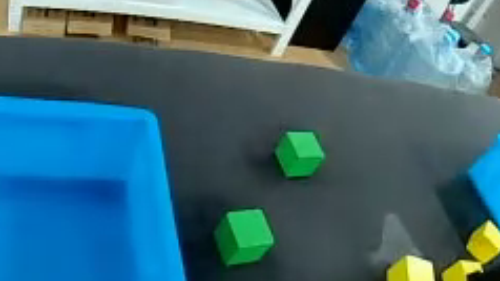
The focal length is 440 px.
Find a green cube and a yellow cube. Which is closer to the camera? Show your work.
Green cube: at (244, 238), depth ≈ 31.2 cm
Yellow cube: at (412, 273), depth ≈ 34.5 cm
Compare the depths: 31.2 < 34.5
Closer to the camera: green cube
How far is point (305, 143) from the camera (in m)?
0.406
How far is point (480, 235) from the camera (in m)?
0.427
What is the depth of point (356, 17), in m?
2.062
